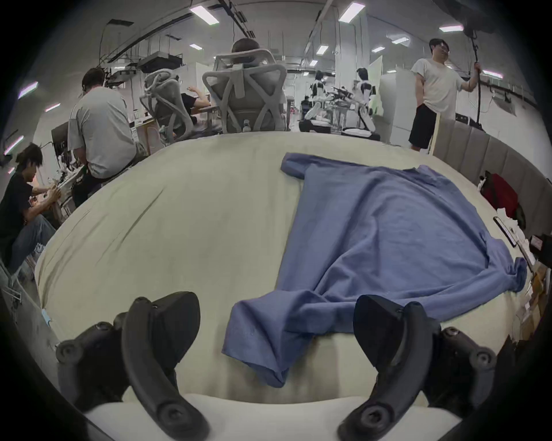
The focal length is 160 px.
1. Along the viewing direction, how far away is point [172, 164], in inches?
19.9 inches.
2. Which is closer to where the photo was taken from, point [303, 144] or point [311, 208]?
Point [311, 208].
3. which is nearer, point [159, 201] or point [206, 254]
Point [206, 254].
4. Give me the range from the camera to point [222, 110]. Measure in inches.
36.3 inches.
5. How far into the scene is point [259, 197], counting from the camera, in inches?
11.3 inches.
